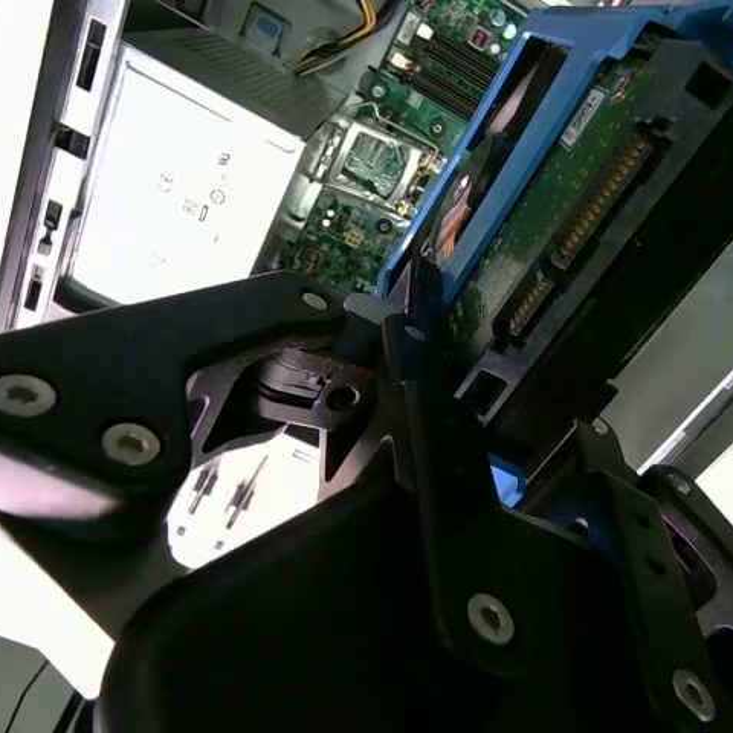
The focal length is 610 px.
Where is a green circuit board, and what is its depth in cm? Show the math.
Pixel: (600, 118)
Opposite edges: (450, 350), (640, 61)
Apparent size = sqrt((640 - 450)^2 + (350 - 61)^2) = 346 px
Physical size ≈ 6.9 cm
Depth = focal length * physical size / apparent size = 610 * 6.9 / 346 = 12.2 cm
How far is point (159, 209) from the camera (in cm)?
27.3
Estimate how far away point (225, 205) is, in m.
0.272
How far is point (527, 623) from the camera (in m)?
0.069
